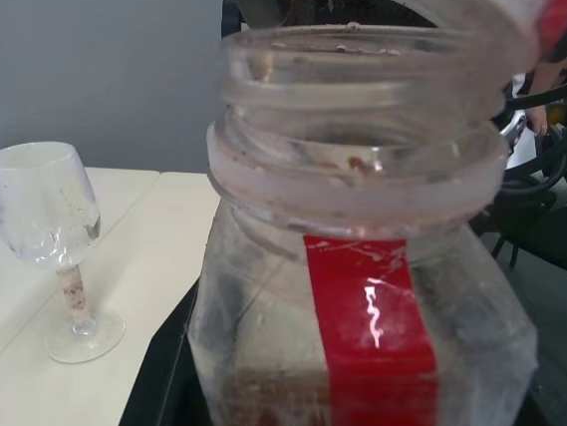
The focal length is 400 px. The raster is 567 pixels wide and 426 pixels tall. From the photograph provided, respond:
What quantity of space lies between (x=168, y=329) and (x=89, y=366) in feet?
1.041

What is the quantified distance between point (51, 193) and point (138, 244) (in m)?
0.235

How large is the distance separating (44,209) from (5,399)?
0.162 meters

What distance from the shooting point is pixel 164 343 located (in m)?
0.067

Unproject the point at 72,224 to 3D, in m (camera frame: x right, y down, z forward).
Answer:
(-0.148, 0.008, 0.276)

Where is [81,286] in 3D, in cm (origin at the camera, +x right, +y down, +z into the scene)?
(-17.1, 6.3, 33.2)

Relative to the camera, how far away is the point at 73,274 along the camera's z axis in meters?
0.318

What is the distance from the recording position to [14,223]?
10.23 inches

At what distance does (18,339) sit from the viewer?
35.0cm

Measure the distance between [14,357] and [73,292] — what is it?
0.262 feet

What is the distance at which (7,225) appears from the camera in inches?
10.28

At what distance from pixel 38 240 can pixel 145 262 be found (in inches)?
7.56

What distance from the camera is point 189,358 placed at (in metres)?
0.065

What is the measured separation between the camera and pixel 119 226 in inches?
20.54

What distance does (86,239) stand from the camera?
29.0 centimetres

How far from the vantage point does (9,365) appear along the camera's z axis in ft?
1.071

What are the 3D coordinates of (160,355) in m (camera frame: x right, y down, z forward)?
(-0.021, 0.024, 0.066)
